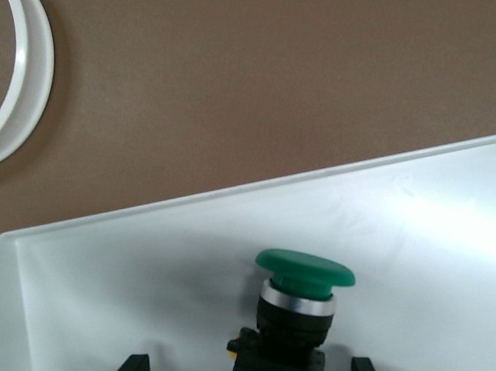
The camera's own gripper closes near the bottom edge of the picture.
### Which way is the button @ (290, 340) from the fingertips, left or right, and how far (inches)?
Centering the tool tip on the button @ (290, 340) calls for a sideways translation of 0.6 in right.

